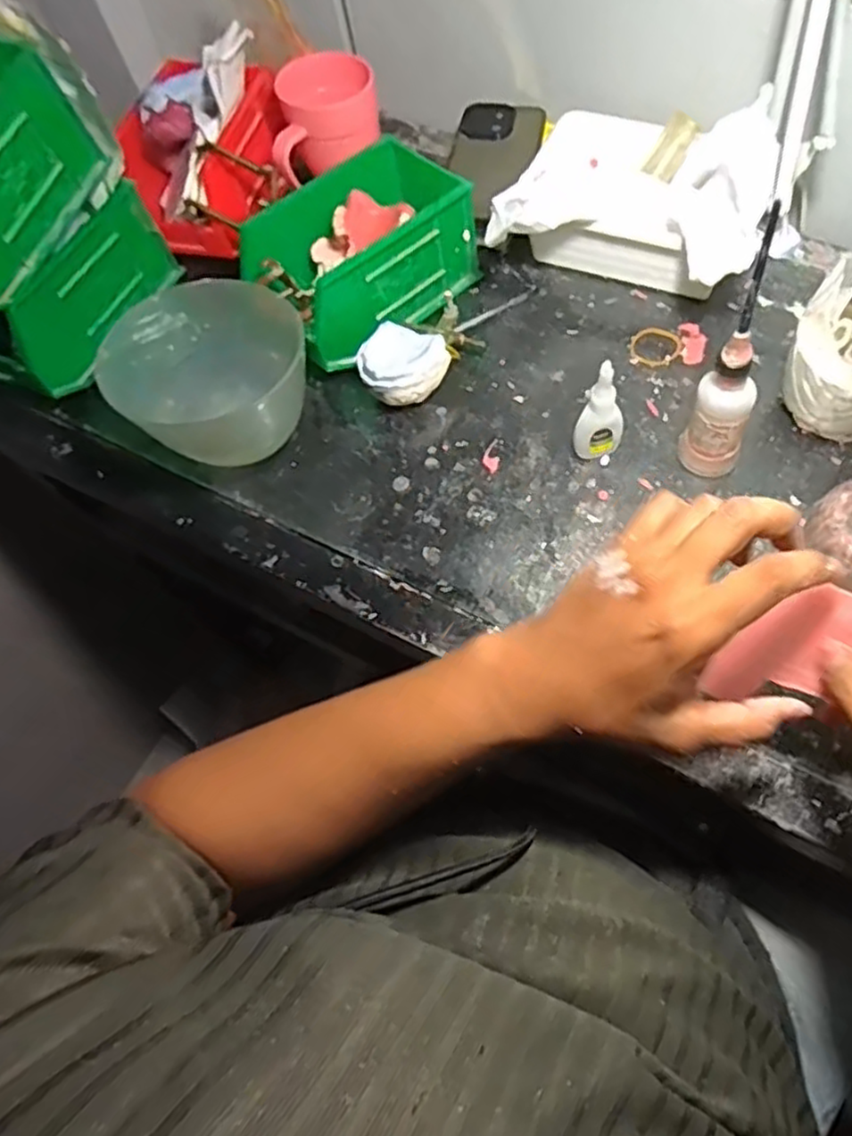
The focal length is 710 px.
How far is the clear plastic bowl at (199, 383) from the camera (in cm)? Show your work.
Edges: (93, 372), (306, 372)
Real size ≈ 15.2 cm
Size in the image = 306 − 93 = 213 px
Distance from the camera = focal length × real size ÷ size in the image = 710 × 15.2 ÷ 213 = 50.7 cm
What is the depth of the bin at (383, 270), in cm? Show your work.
Edges: (283, 291), (459, 176)
Real size ≈ 16.9 cm
Size in the image = √((459 − 283)² + (291 − 176)²) = 210 px
Distance from the camera = focal length × real size ÷ size in the image = 710 × 16.9 ÷ 210 = 57.1 cm
